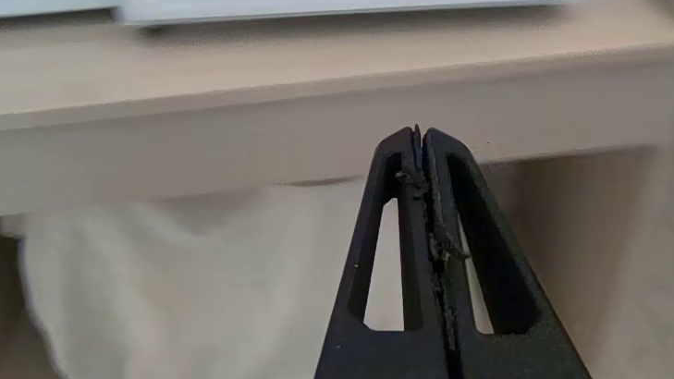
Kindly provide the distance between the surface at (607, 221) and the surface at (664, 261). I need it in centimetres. About 85.5 cm apart.
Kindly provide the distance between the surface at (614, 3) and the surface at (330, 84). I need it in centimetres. About 26.2 cm apart.
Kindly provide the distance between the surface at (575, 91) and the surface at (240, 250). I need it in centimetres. About 40.3 cm apart.
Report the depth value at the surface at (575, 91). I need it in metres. Looks like 0.476 m.
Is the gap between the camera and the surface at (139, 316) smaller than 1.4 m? yes
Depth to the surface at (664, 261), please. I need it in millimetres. Roughly 1354 mm from the viewpoint.
